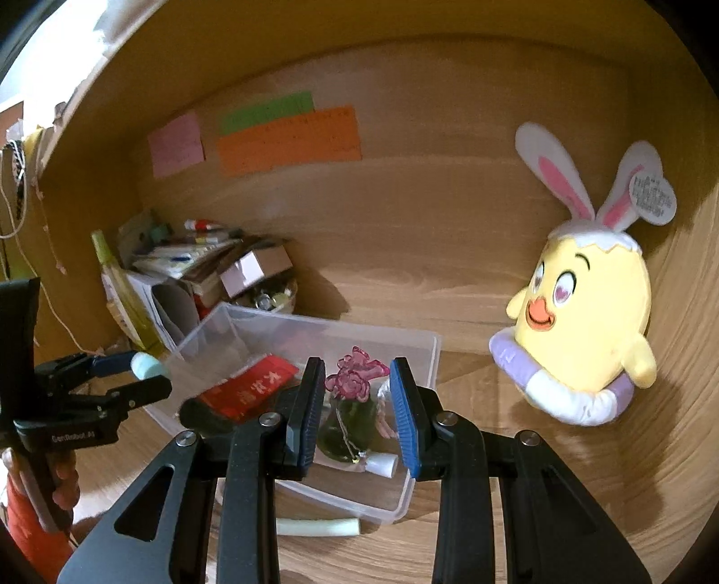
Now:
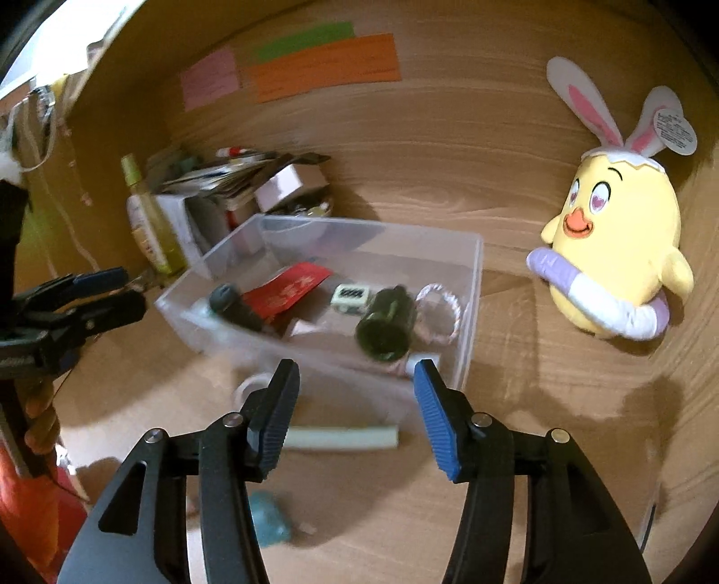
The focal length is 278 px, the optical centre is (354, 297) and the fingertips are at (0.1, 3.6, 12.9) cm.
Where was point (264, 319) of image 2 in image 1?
[235, 417]
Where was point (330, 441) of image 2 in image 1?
[299, 529]
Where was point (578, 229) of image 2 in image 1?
[540, 320]
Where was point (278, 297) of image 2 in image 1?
[248, 392]
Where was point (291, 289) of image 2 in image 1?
[260, 384]
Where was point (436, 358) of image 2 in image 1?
[392, 460]
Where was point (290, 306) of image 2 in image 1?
[259, 403]
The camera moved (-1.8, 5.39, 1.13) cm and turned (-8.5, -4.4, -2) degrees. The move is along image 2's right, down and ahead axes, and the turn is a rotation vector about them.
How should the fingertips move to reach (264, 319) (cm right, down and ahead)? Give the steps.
Match in image 1: (235, 417)
Lens distortion: too large to triangulate
Depth ≈ 24.2 cm
Right of the camera ≈ -8.1 cm
Down from the camera ≈ 1.9 cm
Offset = (right, down, depth) − fingertips = (-8.1, 1.9, 24.2) − (0.1, 3.6, 12.9) = (-8.2, -1.7, 11.3) cm
Between the fingers? no
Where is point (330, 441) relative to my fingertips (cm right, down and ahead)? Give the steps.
Match in image 1: (299, 529)
Lens distortion: too large to triangulate
Depth ≈ 17.0 cm
Right of the camera ≈ -1.7 cm
Down from the camera ≈ 9.8 cm
Offset = (right, down, depth) − fingertips = (-1.7, 9.8, 17.0) − (0.1, 3.6, 12.9) = (-1.8, 6.2, 4.1) cm
Between the fingers? no
